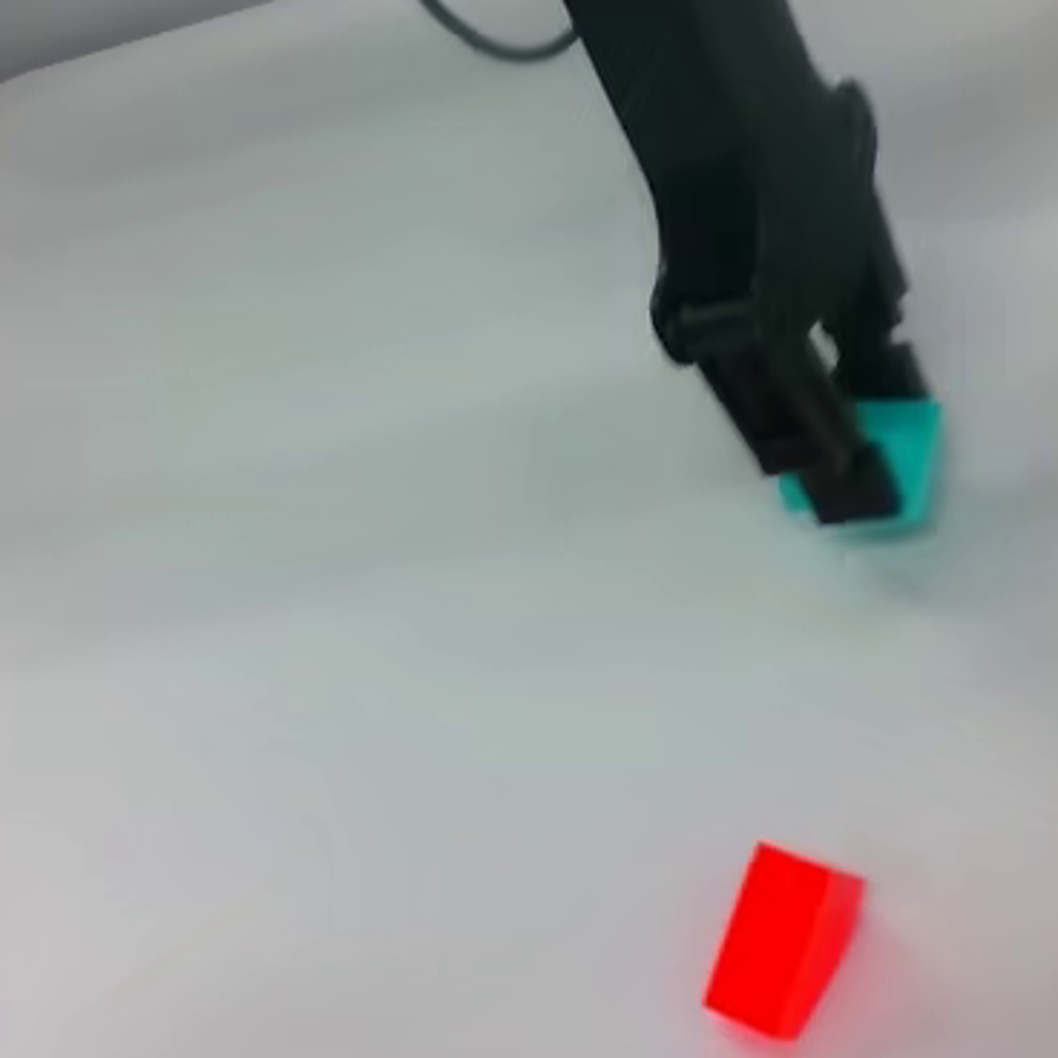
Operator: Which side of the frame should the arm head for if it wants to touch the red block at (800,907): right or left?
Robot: right
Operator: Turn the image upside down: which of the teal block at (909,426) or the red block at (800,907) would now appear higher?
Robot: the red block
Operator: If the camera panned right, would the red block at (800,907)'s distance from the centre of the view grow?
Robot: no
